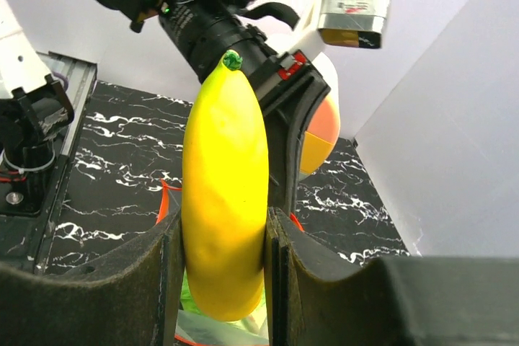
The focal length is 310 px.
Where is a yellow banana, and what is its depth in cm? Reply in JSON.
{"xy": [224, 192], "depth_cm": 10.9}
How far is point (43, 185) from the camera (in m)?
0.461
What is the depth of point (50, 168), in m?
0.479
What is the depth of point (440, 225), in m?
0.676
